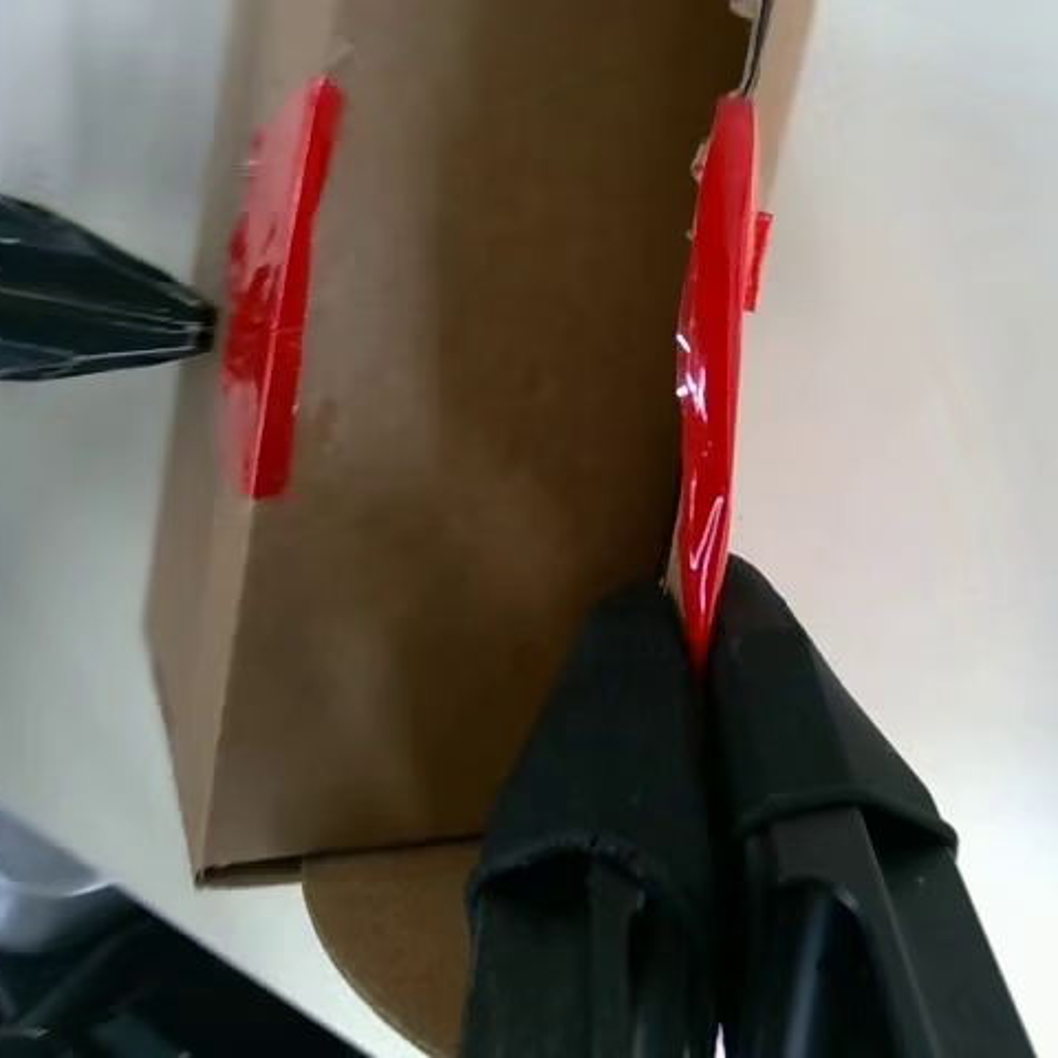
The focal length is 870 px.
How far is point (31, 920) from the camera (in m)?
0.383
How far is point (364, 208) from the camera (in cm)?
9.6
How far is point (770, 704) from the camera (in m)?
0.064
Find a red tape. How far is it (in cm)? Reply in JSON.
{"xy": [706, 400], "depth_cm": 7.7}
